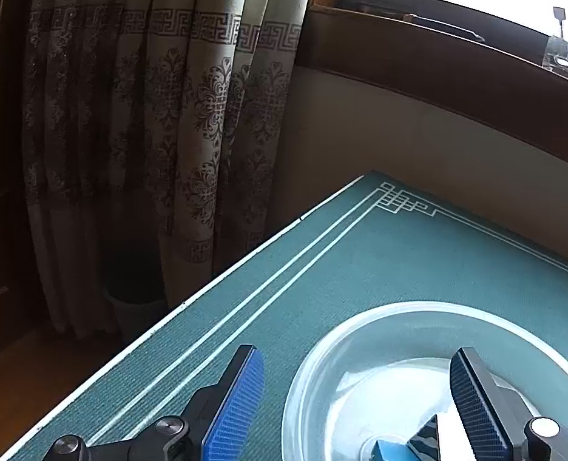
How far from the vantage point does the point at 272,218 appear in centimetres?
74.3

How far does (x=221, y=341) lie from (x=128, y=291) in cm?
76.8

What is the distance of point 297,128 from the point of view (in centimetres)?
64.3

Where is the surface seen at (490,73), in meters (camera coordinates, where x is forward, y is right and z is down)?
(0.422, 0.273, -0.225)

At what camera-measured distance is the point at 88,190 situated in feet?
2.514

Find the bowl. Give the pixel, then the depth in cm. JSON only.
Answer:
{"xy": [475, 313], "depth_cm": 24.6}

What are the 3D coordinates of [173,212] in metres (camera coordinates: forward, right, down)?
(0.712, -0.219, -0.037)

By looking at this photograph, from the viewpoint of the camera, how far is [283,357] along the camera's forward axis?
23.9 centimetres

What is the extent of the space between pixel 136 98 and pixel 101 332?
2.262ft

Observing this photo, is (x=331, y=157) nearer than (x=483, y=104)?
No

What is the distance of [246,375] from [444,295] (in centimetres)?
26.3

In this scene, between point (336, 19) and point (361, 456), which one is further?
point (336, 19)

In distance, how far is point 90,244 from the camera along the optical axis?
0.838 m

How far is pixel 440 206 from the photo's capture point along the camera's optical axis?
1.518ft

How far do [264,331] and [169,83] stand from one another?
496mm

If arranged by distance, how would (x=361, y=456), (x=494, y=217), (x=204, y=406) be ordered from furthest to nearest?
(x=494, y=217)
(x=361, y=456)
(x=204, y=406)

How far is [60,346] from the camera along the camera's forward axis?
36.81 inches

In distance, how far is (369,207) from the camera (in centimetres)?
43.1
